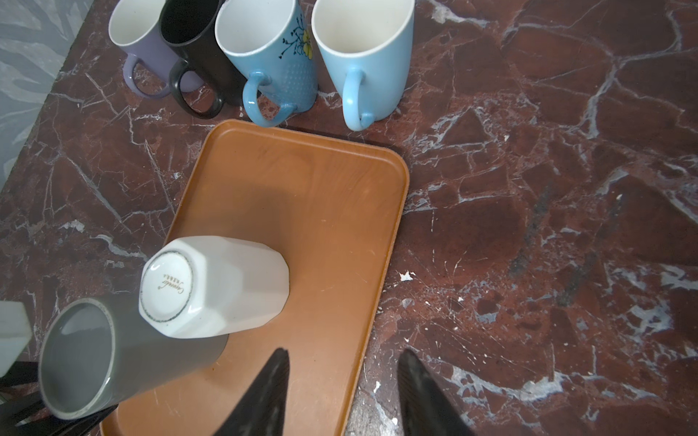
(1) Rotating the image by a full turn, which half holds the lilac mug located at (141, 40), right or left?
Solution: Left.
(2) Would the lilac mug located at (141, 40) have a smaller row number than the grey mug located at (107, 358) in an image array where row 0 is the top?
Solution: Yes.
(3) To make the lilac mug located at (141, 40) as far from the camera as the grey mug located at (107, 358), which way would the lilac mug located at (141, 40) need to move, toward the camera or away from the camera?
Solution: Toward the camera.
